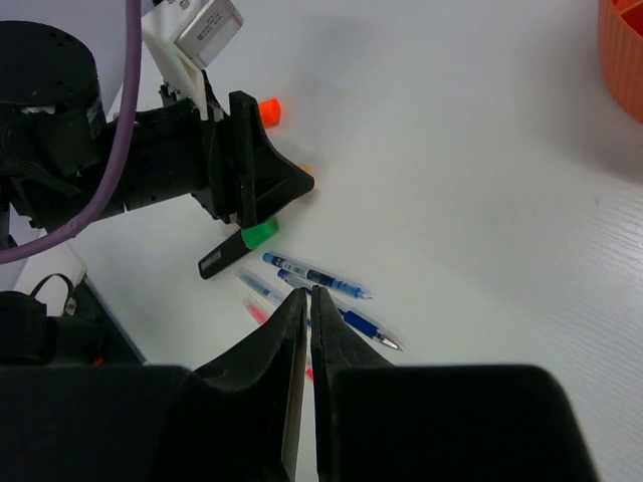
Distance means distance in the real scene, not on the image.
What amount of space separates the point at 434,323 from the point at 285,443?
24.2cm

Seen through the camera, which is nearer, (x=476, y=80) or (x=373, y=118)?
(x=476, y=80)

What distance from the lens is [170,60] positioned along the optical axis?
233 mm

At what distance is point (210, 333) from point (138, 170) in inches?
8.52

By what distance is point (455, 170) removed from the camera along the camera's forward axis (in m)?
0.305

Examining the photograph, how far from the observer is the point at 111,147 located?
22.1 cm

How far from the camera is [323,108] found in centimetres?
39.1

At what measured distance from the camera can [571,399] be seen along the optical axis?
0.236 metres

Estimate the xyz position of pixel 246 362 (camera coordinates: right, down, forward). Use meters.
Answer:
(-0.016, 0.024, 0.081)

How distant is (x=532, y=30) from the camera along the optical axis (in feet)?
0.962

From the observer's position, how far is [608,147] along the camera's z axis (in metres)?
0.252

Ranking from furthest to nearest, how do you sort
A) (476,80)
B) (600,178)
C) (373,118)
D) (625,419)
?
(373,118)
(476,80)
(600,178)
(625,419)

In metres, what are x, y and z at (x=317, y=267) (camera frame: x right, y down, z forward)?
(-0.005, 0.021, 0.357)

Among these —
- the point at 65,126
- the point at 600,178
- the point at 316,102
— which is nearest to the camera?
the point at 65,126

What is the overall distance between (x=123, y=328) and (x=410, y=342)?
0.382 m

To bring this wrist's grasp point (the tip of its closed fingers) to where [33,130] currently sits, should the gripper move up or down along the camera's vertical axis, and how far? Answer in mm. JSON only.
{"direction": "up", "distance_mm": 72}

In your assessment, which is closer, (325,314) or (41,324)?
(325,314)

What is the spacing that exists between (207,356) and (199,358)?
0.012 metres

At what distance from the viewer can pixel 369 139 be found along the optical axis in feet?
1.160

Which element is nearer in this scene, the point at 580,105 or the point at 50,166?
the point at 50,166

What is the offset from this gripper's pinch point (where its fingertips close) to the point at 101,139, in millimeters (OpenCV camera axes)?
(-114, -75, 62)

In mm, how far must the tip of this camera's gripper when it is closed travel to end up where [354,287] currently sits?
183

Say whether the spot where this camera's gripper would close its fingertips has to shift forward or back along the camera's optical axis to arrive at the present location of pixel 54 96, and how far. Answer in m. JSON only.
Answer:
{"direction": "forward", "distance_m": 0.026}

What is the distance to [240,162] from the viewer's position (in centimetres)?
27.2

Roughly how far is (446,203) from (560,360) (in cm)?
13.1

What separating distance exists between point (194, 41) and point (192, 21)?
1.0cm

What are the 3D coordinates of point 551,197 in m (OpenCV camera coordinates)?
(0.153, -0.031, 0.264)
